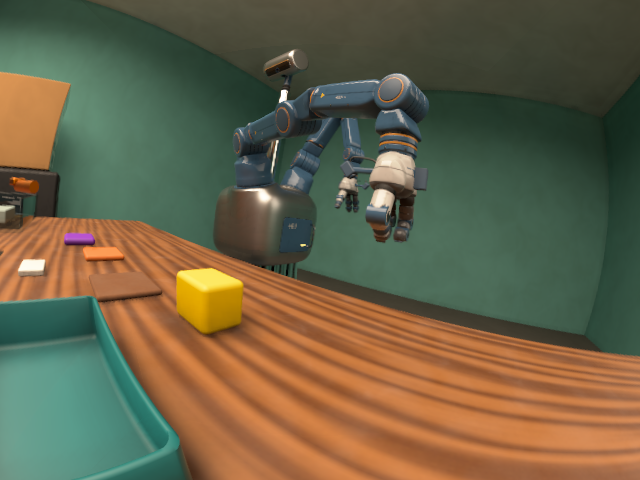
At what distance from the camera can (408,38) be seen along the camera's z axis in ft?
6.24

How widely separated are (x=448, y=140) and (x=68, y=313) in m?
3.49

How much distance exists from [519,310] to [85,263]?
3552 mm

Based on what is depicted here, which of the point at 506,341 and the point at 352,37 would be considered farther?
the point at 352,37

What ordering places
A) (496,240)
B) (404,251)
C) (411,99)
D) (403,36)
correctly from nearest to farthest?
1. (411,99)
2. (403,36)
3. (496,240)
4. (404,251)

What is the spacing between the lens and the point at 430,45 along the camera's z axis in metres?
1.91

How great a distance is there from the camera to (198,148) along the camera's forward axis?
2783 millimetres

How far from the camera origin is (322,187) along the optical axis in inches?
147.18

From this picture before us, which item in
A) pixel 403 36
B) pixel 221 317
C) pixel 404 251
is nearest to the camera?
pixel 221 317

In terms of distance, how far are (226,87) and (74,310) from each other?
12.082ft

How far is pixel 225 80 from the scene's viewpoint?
2813mm

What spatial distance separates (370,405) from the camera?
0.479 ft

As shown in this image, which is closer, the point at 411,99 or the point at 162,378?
the point at 162,378

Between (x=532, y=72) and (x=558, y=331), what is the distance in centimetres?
307.1

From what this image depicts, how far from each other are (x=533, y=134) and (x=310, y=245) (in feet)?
10.61

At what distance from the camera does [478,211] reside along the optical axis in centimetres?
259.0

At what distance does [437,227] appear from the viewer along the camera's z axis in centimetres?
286.8

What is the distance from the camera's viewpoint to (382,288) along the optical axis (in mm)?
3244

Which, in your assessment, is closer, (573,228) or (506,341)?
(506,341)

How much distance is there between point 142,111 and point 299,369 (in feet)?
10.12

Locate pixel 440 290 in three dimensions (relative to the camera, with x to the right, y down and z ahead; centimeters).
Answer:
(151.2, 63.4, 283.6)

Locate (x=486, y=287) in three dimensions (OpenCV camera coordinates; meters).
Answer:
(2.023, 0.577, 2.525)

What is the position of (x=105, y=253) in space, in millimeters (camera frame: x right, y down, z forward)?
(-389, 24, 334)
